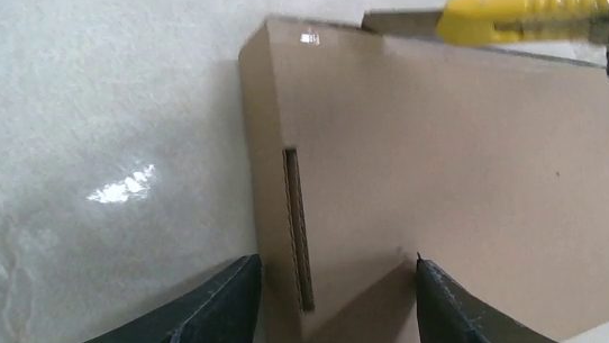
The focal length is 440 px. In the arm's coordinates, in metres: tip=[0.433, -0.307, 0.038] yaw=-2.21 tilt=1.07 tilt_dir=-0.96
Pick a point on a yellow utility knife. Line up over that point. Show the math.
Yellow utility knife: at (576, 9)
Spot straight below the gripper: (337, 268)
Error right in the picture ~ 0.031 m
Error up in the picture ~ 0.067 m
Picture right, in the arm's axes = (cos(yaw), sin(yaw)) = (cos(-2.21), sin(-2.21)) = (-0.597, -0.803)
Picture up, in the arm's axes = (-sin(yaw), cos(yaw)) = (0.803, -0.597)
Move = error right * picture right + error up * picture up = 0.031 * (-0.597, -0.803) + 0.067 * (0.803, -0.597) = (0.035, -0.065) m
New position = tip + move = (0.433, -0.307) + (0.035, -0.065) = (0.468, -0.372) m
Length of the move = sqrt(0.035**2 + (-0.065)**2) = 0.074 m
Lined up already (within 0.02 m)? 0.074 >= 0.02, so no
